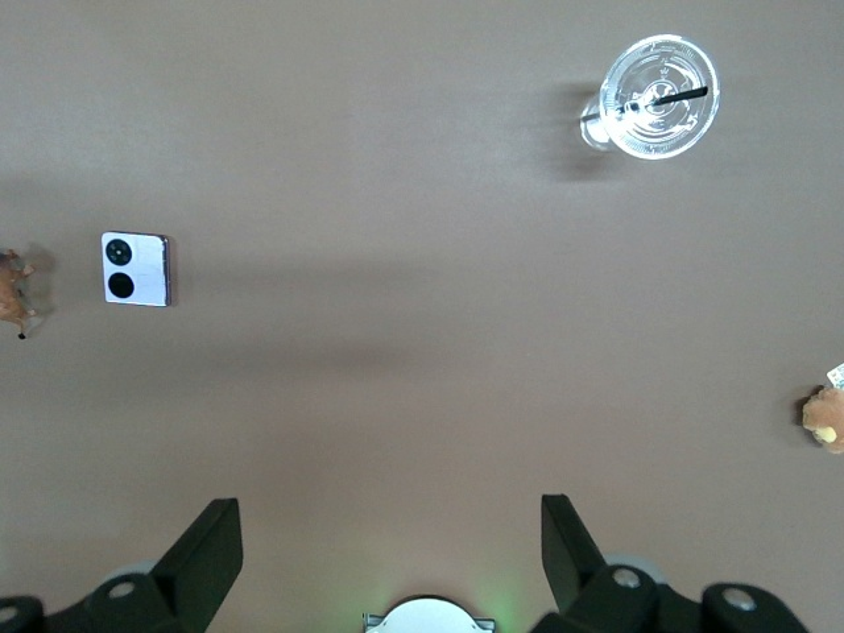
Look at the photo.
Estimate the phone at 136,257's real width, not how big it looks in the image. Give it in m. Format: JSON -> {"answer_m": 0.080}
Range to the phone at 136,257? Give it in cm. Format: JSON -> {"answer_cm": 59.9}
